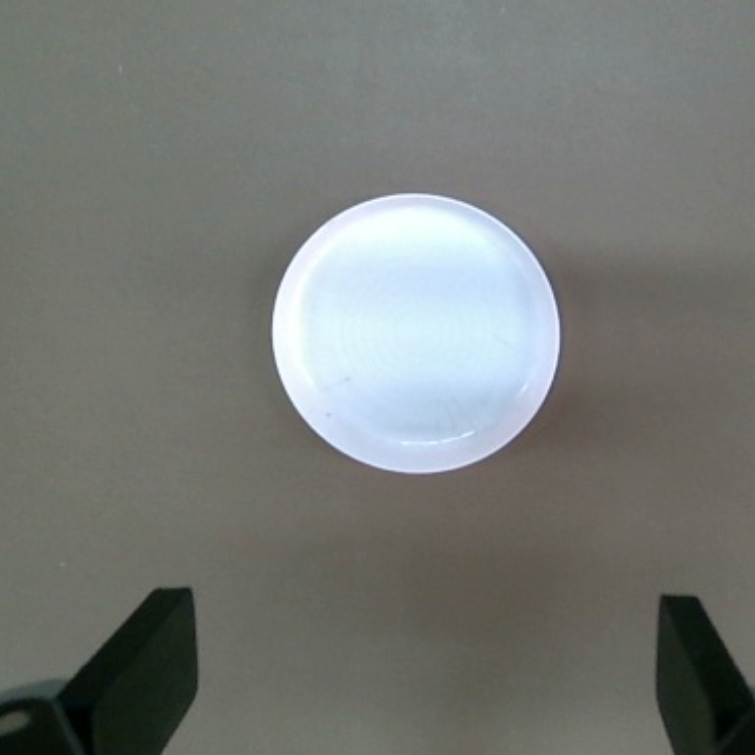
Is the gripper's aim off the pink plate at (416, 334) by no more than 5 centimeters?
Yep
Is the pink plate at (416, 334) beyond where the jaws end up after a 76 centimeters advance along their pointing direction?
Nope
